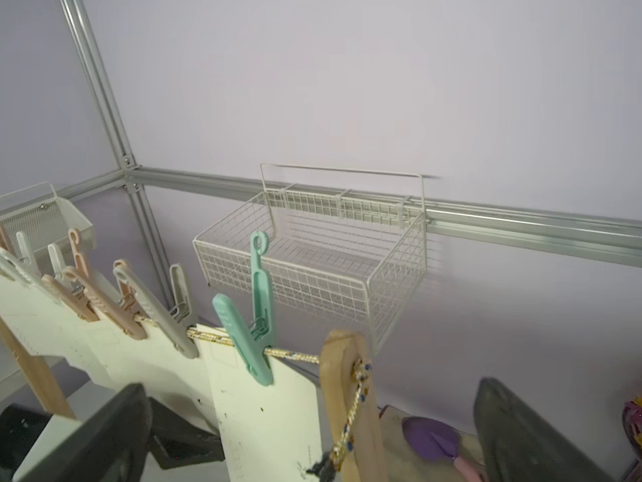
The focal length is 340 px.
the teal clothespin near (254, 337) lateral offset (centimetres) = 2.9 left
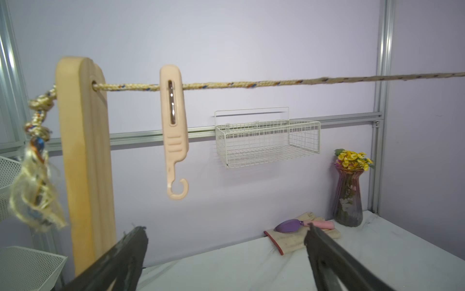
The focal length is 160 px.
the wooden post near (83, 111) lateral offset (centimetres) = 8.5 left
